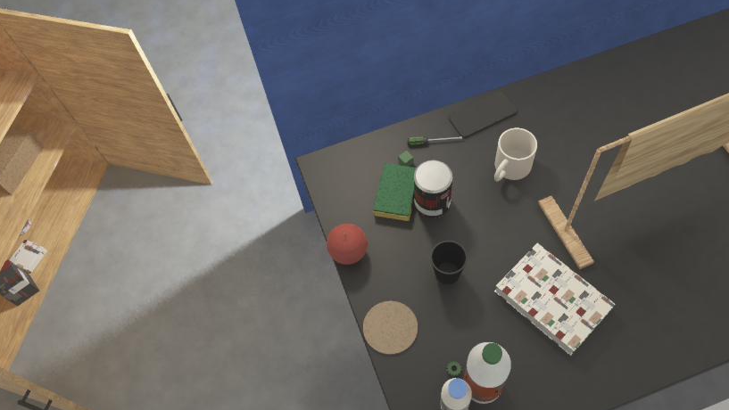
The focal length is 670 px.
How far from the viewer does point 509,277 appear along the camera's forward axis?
1.250 metres

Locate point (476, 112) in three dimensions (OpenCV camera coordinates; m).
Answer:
(0.244, -0.202, 1.461)

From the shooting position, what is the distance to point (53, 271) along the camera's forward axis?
6.882ft

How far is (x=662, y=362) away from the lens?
118.3cm

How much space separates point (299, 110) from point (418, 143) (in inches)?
15.84

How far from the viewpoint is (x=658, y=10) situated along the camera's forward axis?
74.02 inches

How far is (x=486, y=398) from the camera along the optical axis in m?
1.141

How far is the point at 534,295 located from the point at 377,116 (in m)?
0.782

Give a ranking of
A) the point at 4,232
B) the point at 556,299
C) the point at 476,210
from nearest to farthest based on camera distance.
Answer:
the point at 556,299 < the point at 476,210 < the point at 4,232

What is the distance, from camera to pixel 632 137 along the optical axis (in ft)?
3.468

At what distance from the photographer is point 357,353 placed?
75.08 inches

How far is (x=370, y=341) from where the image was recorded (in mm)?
1238

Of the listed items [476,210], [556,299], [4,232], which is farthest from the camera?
[4,232]

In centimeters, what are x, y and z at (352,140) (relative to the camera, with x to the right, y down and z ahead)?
(-2.5, -14.1, 146.1)

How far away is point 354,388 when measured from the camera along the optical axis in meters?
1.861

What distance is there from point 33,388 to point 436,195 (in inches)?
38.59

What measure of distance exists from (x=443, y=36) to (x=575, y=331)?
2.658 ft

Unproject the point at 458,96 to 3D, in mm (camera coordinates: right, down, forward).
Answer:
(266, -307, 1891)

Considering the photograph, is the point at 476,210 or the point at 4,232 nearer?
the point at 476,210

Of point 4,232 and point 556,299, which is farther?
point 4,232

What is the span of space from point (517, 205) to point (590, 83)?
0.359 metres

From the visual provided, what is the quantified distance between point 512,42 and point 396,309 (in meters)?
0.873
